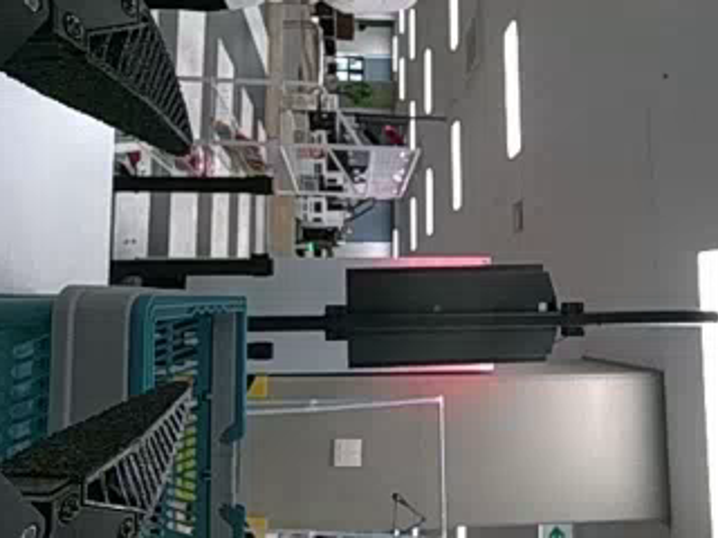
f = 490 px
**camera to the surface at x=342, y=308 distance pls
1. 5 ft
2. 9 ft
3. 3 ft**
1

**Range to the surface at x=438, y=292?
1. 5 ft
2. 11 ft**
1

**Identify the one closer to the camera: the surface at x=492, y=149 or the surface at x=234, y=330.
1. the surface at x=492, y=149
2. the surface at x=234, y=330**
2

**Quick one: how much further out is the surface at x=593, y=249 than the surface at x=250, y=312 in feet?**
2 ft

